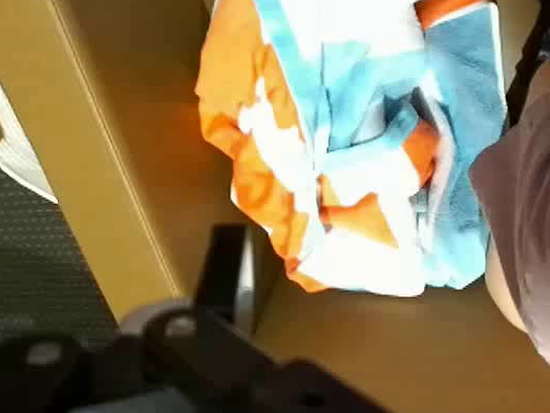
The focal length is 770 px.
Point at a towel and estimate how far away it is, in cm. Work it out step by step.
Pixel: (350, 66)
Endpoints: (200, 56), (500, 73)
Size in pixels = sqrt((500 - 200)^2 + (73 - 56)^2) = 300 px
Physical size: about 31.8 cm
Distance = focal length * physical size / size in pixels = 770 * 31.8 / 300 = 81.6 cm
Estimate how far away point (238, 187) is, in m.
0.867
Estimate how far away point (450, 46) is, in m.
0.814
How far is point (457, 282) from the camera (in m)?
0.906
